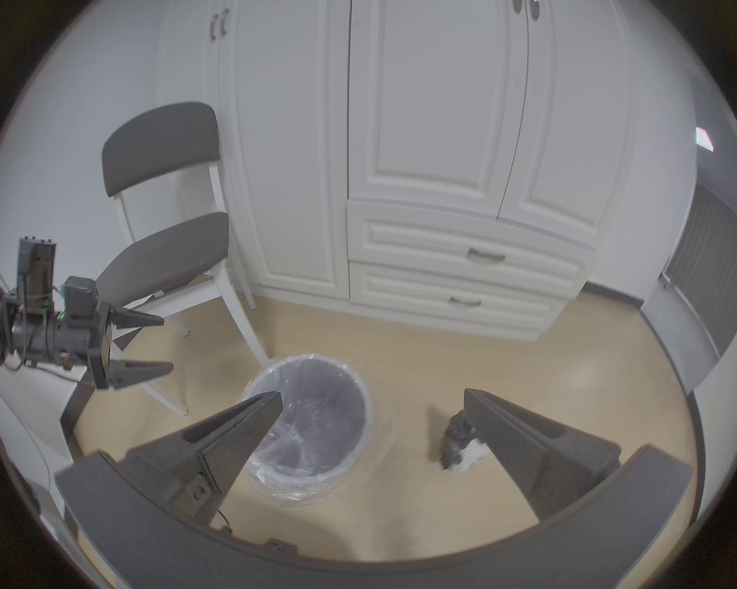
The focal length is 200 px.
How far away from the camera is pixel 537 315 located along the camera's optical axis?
0.590 metres

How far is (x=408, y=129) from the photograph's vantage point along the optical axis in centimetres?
36.3

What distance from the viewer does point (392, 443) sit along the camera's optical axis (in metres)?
0.442

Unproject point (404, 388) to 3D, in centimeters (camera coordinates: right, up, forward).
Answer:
(11.1, -28.2, 56.6)

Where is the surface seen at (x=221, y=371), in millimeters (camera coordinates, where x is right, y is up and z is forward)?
(-498, -260, 557)

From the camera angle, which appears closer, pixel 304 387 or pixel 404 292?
pixel 304 387

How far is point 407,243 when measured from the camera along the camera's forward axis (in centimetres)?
53.2

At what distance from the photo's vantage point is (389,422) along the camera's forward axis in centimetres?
48.4

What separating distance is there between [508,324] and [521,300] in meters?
0.122

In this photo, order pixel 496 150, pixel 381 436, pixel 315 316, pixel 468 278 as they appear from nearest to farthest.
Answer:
pixel 496 150, pixel 381 436, pixel 468 278, pixel 315 316

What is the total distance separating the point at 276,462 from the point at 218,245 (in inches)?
15.35

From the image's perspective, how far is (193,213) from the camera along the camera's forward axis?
60.6 cm

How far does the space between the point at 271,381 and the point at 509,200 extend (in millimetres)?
678

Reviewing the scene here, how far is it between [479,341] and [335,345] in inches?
21.62

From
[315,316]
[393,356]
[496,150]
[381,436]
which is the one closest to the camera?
[496,150]

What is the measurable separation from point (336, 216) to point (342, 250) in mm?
107

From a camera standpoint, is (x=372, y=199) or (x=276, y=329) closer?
(x=372, y=199)

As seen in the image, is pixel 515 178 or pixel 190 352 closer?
pixel 515 178

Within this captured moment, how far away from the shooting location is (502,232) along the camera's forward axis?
447mm

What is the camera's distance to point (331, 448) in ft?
1.070

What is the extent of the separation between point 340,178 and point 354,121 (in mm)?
144

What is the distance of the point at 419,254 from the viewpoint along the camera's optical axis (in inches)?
21.45

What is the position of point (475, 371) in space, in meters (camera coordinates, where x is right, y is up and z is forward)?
(0.369, -0.258, 0.605)
